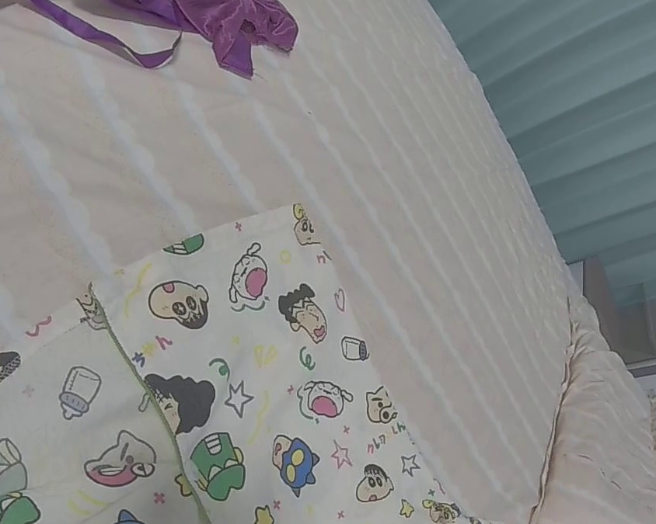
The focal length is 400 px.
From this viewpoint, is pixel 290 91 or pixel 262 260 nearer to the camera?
pixel 262 260

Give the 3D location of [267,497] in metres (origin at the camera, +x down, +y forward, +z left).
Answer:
(0.178, 0.276, 0.051)

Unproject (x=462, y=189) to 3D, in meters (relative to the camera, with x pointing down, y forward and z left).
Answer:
(-0.140, 0.729, -0.246)

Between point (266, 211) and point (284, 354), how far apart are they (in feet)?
0.46

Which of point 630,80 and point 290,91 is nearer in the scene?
point 290,91

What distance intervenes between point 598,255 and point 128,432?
5.481 ft

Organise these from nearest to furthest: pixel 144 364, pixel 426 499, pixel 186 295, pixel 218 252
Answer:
pixel 144 364 → pixel 186 295 → pixel 218 252 → pixel 426 499

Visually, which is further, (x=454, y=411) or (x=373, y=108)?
(x=373, y=108)

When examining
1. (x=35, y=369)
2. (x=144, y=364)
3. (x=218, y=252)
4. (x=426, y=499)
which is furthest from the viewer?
(x=426, y=499)

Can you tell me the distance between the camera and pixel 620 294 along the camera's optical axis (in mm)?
1417

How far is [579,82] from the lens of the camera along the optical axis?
3.732 feet

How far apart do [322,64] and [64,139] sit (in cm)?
37.2

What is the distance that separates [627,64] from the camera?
1024 millimetres

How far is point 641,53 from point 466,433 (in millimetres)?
1295

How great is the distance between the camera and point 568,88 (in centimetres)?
116.7

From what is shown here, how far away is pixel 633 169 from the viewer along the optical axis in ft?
3.76

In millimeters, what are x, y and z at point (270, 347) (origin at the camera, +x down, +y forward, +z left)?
(71, 338, 49)

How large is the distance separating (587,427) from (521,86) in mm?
1116

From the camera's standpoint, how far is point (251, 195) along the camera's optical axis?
39.1 cm

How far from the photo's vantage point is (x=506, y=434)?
1.816ft

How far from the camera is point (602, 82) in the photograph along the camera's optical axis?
109.6 cm

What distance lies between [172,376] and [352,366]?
0.18 metres

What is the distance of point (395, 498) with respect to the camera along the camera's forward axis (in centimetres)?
36.1
